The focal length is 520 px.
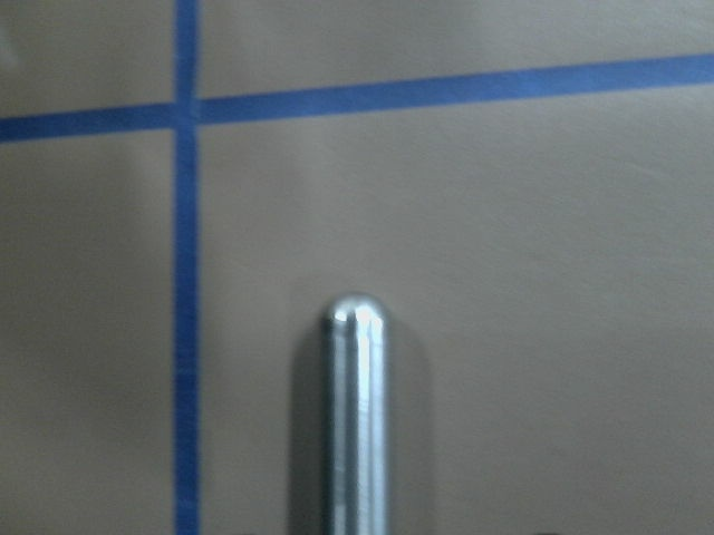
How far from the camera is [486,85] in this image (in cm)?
18.0

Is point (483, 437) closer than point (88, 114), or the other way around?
point (483, 437)

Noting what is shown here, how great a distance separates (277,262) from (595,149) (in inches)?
4.56

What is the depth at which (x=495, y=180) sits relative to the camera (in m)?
0.178

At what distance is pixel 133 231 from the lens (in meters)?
0.193

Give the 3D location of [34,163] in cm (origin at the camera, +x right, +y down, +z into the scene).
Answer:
(-12.4, -4.1, 19.8)

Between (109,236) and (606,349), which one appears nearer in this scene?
(606,349)

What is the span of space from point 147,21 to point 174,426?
0.153 metres

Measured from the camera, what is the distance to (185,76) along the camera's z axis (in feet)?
0.638

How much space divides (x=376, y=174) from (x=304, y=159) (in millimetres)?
27

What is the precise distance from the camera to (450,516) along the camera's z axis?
6.85 inches

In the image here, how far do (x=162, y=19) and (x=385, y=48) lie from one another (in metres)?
0.087

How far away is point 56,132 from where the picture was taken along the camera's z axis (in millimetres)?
198

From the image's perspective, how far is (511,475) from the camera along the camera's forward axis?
172 millimetres

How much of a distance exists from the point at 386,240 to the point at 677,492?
0.410ft

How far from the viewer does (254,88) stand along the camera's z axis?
191mm

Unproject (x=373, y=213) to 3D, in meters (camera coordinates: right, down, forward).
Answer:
(0.005, -0.020, 0.182)

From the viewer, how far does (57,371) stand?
19.3 cm

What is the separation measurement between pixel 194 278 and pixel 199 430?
0.055 meters

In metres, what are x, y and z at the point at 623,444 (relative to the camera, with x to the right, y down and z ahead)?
(0.086, 0.057, 0.168)
